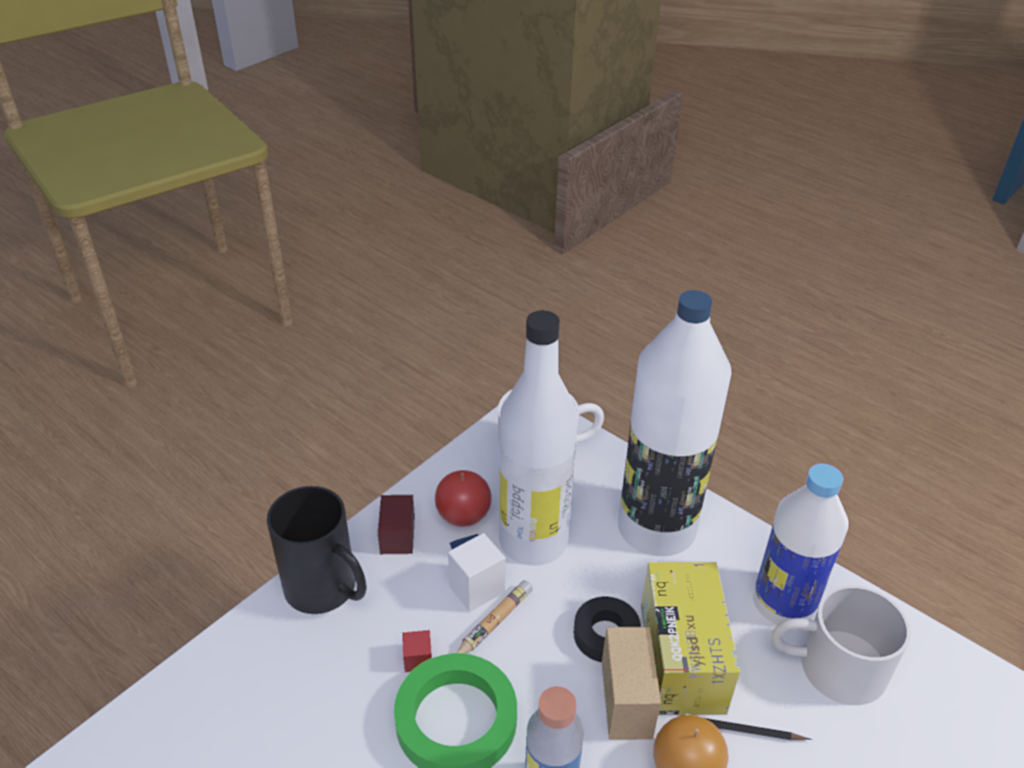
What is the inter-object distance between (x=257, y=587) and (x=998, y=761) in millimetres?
1251

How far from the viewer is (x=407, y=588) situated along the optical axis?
1016 mm

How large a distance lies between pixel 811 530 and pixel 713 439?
0.127m

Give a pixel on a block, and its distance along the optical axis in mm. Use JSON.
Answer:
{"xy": [416, 648], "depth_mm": 930}

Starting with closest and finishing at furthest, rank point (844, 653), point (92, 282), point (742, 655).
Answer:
point (844, 653) → point (742, 655) → point (92, 282)

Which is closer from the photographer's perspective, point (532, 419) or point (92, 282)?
point (532, 419)

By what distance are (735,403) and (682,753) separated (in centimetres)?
138.5

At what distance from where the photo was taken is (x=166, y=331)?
2.300 m

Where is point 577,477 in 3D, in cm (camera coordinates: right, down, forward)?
(7.6, 10.9, 113.7)

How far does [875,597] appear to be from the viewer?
0.930m

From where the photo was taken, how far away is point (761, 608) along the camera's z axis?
3.259ft

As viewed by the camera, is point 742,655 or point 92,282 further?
point 92,282

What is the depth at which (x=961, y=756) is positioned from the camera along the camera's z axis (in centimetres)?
88.4

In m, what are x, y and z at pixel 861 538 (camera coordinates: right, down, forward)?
(0.666, 0.294, 1.855)

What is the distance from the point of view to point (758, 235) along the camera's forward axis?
8.682ft

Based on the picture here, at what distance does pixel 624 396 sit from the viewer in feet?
7.052

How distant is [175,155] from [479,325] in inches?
30.37

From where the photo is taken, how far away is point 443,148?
2767 millimetres

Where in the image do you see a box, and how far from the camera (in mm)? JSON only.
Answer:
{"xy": [630, 684], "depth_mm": 864}
